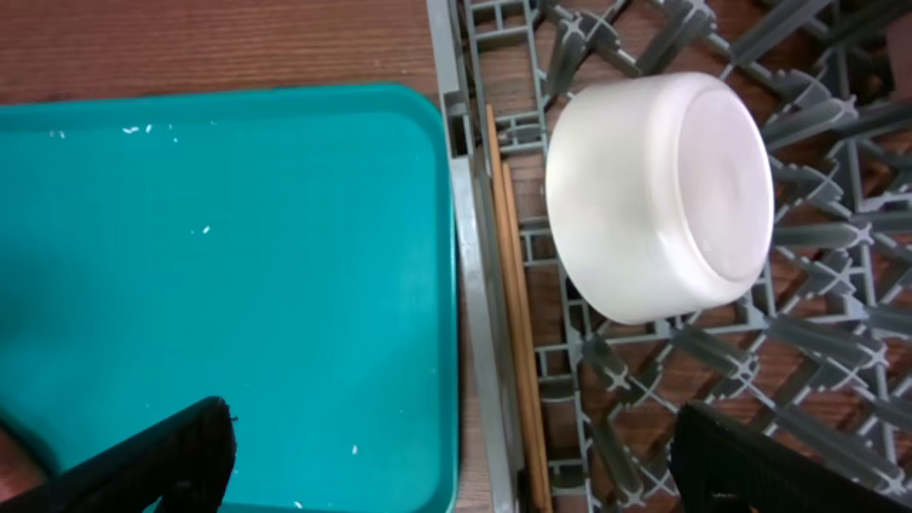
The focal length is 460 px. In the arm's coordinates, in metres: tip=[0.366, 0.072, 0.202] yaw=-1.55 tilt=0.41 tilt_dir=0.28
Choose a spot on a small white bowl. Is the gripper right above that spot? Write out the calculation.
Small white bowl: pixel (660, 183)
Going straight down, the gripper lands at: (480, 326)
Error right in the image ≈ 0.067 m
Error up in the image ≈ 0.060 m
Image right, in the arm's axes = (cos(yaw), sin(yaw)) = (cos(-1.55), sin(-1.55)) = (0.021, -1.000)
Image up, in the arm's axes = (-sin(yaw), cos(yaw)) = (1.000, 0.021)
Move = error right × image right + error up × image up = 0.067 × (0.021, -1.000) + 0.060 × (1.000, 0.021) = (0.061, -0.066) m
New position = tip + move = (0.366, 0.072) + (0.061, -0.066) = (0.427, 0.006) m
Distance to move = √(0.061² + (-0.066)²) = 0.090 m
Lined up (within 0.02 m)? 0.090 ≥ 0.02, so no
